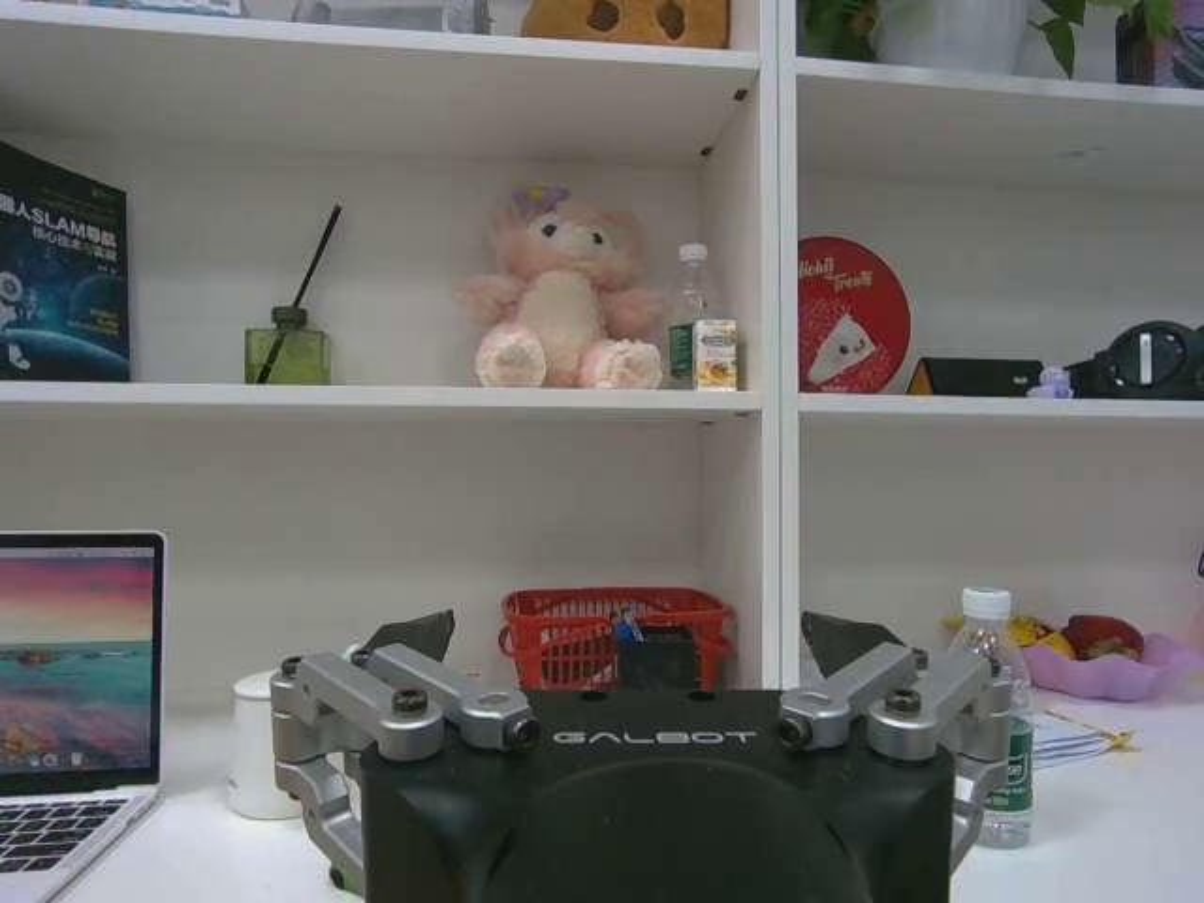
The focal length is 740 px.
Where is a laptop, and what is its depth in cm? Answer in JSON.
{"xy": [81, 593], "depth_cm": 57.0}
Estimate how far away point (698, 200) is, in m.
0.94
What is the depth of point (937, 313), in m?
0.98
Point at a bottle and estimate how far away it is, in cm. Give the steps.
Position in the image: (303, 358)
Edges: (245, 346), (330, 346)
Size in the image = 330 - 245 = 85 px
True size ≈ 9.6 cm
Depth = focal length × true size / size in the image = 740 × 9.6 / 85 = 83.6 cm
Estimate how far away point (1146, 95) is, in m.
0.77
